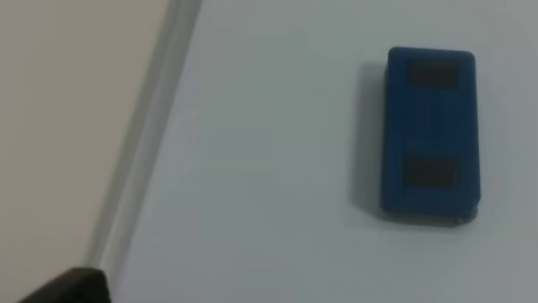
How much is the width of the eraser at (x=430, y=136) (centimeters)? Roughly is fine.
5cm

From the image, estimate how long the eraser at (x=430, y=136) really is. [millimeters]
104mm

